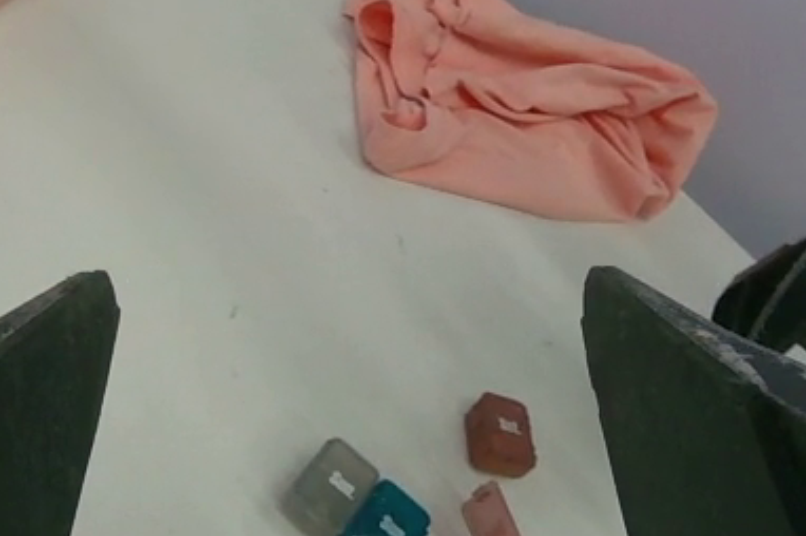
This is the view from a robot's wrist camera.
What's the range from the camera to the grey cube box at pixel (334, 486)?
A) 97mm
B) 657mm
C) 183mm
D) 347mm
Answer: D) 347mm
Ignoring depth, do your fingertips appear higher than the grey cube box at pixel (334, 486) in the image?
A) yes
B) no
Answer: A) yes
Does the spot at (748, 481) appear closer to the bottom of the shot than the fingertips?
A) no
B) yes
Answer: B) yes
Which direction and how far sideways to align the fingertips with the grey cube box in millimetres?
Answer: Left by 8mm
